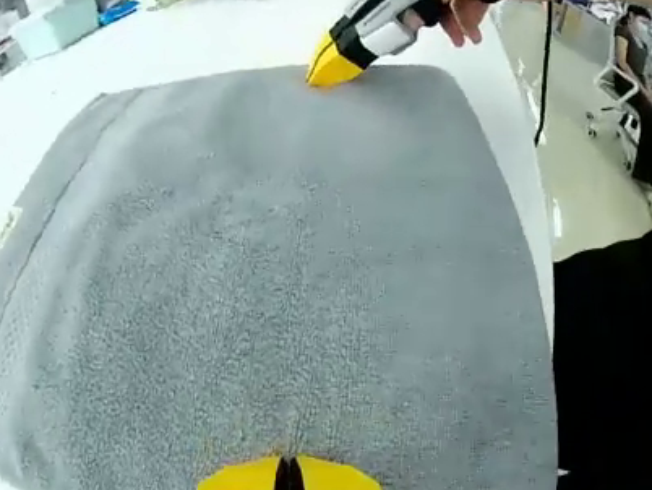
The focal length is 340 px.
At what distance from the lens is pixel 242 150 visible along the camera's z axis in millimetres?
207

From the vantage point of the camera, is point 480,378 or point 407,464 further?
point 480,378

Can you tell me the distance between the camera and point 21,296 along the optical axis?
0.474 feet

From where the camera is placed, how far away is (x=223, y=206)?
0.178 metres

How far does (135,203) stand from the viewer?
0.182 metres

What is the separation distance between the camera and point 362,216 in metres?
0.174

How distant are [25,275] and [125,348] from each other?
0.349ft

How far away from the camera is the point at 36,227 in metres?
0.178

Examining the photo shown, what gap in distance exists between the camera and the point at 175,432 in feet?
0.360

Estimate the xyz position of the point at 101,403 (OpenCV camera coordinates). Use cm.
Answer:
(-9.7, 6.5, 11.3)

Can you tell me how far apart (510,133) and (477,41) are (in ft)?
0.263

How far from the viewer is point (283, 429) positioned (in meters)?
0.113

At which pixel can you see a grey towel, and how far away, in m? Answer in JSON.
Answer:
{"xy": [250, 281], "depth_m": 0.150}

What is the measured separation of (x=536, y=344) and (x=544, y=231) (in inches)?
3.31

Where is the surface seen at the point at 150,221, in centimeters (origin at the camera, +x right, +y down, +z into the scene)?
(-9.6, -1.6, 17.3)

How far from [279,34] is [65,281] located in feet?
1.204

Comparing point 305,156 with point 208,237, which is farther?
point 305,156

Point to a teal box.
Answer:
[59, 25]
